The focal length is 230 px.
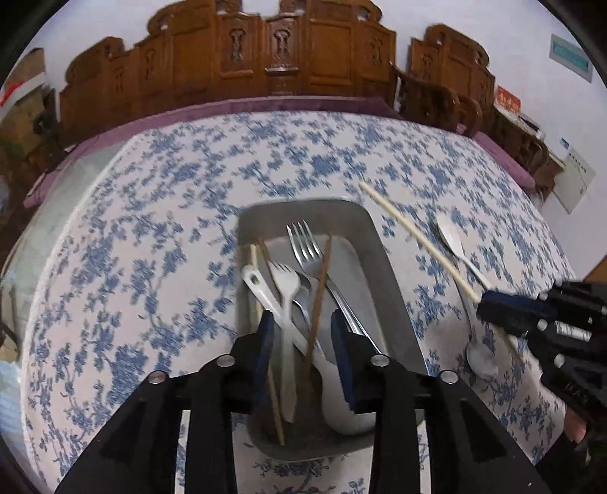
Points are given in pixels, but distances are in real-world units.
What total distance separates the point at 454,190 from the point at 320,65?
0.994 m

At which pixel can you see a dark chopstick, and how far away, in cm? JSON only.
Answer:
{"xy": [321, 289], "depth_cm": 21.9}

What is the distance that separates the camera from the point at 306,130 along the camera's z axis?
43.3cm

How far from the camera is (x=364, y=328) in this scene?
0.202m

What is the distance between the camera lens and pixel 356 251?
250 mm

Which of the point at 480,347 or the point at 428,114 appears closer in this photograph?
the point at 480,347

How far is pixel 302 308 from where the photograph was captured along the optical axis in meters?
0.206

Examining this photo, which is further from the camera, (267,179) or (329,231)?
(267,179)

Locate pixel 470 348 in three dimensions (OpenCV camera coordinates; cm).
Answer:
(17.8, 9.5, 18.7)

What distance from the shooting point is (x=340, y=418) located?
140mm

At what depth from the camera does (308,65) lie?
858 mm

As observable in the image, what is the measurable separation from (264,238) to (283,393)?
154 mm

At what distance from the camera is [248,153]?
1.211 feet

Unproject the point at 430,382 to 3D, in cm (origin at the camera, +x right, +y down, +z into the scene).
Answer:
(4.8, 4.7, 6.9)

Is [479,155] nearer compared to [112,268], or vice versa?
[112,268]

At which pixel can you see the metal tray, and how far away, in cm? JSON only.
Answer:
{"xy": [383, 265], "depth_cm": 19.1}

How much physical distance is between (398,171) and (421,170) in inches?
2.33

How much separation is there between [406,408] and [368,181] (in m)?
0.330

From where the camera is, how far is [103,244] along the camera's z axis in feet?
0.789
